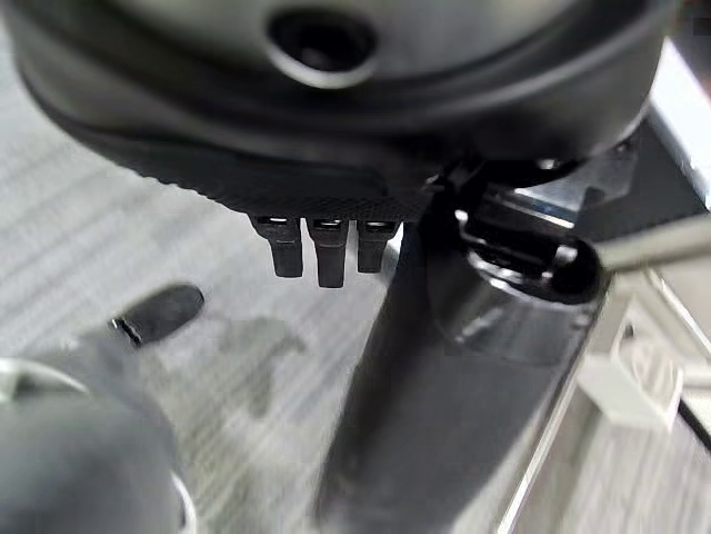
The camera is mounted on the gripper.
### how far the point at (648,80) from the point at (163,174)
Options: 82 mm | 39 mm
82 mm

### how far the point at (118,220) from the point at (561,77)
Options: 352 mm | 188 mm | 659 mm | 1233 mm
659 mm

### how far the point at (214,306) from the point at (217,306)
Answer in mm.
3 mm

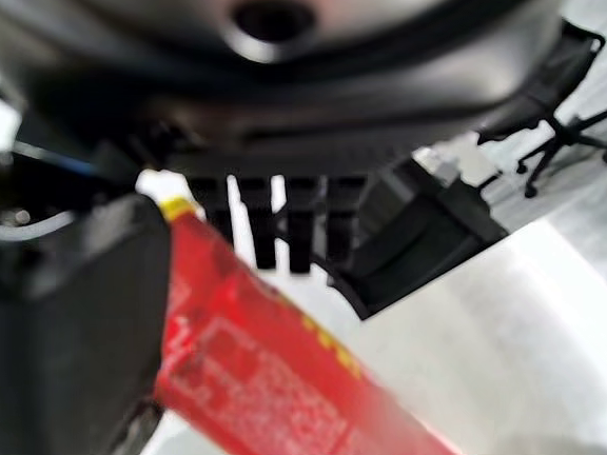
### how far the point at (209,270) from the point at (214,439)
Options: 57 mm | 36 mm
57 mm

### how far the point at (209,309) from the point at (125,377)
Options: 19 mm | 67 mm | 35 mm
35 mm

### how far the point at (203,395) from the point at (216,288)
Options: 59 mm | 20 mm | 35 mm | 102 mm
35 mm

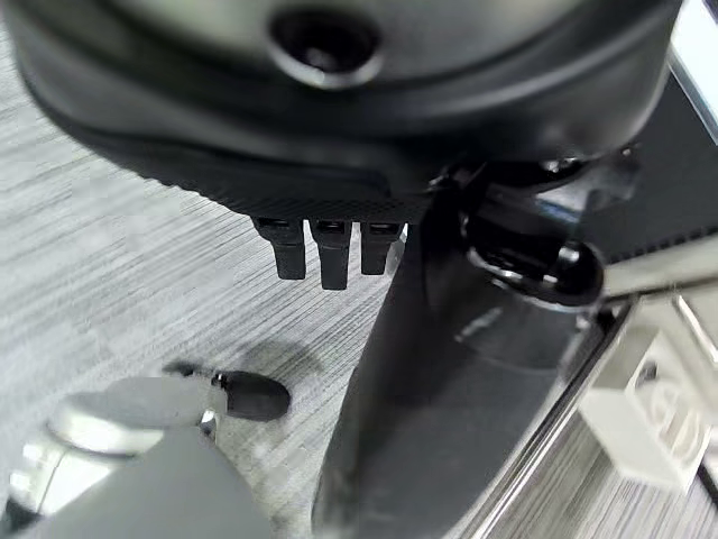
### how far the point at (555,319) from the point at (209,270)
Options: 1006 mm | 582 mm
582 mm

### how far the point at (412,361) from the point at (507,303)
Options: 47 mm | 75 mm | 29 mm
29 mm

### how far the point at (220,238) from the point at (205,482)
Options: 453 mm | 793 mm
453 mm

